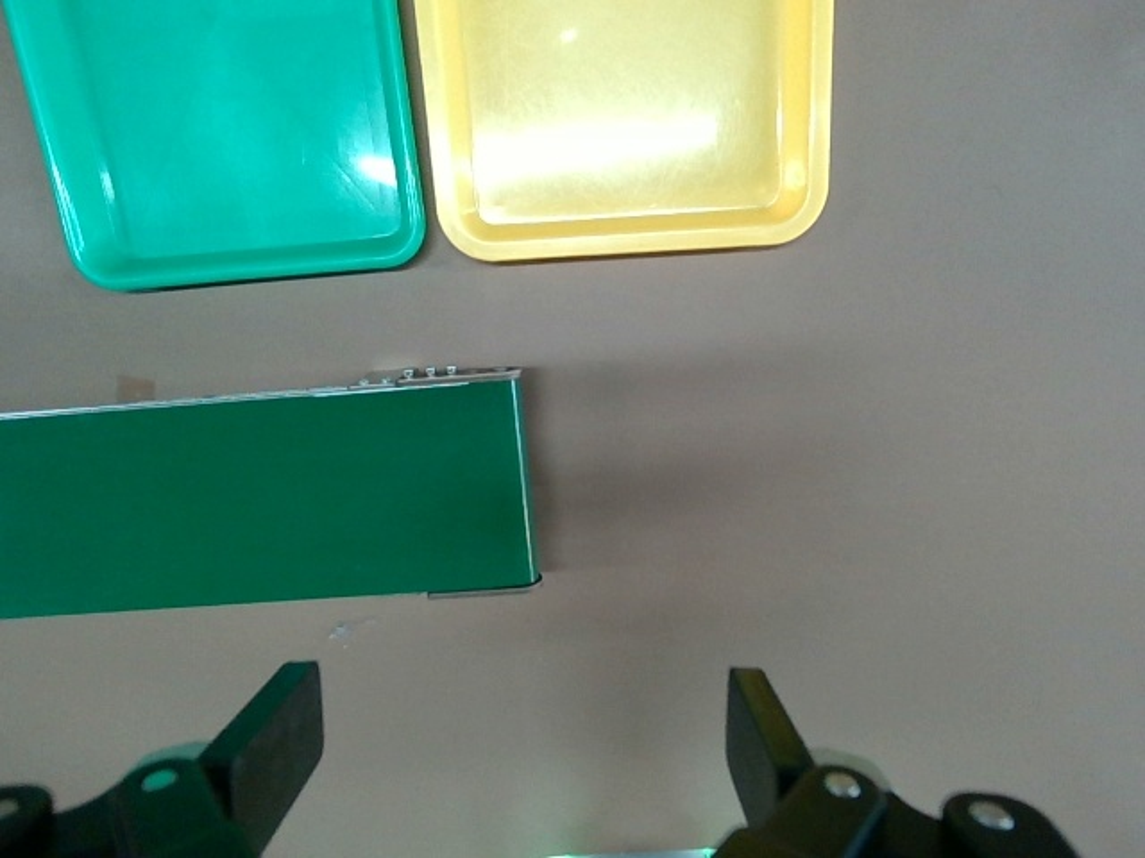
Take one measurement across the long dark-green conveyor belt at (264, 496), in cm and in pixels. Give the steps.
Real size ≈ 15.1 cm
Edges: (259, 394), (270, 601)
Size in pixels = sqrt((270 - 259)^2 + (601 - 394)^2) = 207 px
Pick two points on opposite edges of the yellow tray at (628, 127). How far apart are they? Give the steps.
Real size ≈ 26.5 cm
Edges: (428, 131), (829, 131)
Size in pixels = 829 - 428 = 401 px
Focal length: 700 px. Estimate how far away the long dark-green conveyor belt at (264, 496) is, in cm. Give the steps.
Depth = focal length * real size / size in pixels = 700 * 15.1 / 207 = 51.1 cm
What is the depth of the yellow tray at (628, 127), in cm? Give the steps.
Depth = focal length * real size / size in pixels = 700 * 26.5 / 401 = 46.3 cm
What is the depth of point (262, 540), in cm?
48.6
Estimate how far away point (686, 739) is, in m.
0.611
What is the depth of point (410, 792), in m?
0.629
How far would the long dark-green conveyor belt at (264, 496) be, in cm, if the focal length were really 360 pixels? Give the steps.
Depth = focal length * real size / size in pixels = 360 * 15.1 / 207 = 26.3 cm
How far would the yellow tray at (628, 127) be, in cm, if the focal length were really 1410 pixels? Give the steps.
Depth = focal length * real size / size in pixels = 1410 * 26.5 / 401 = 93.2 cm
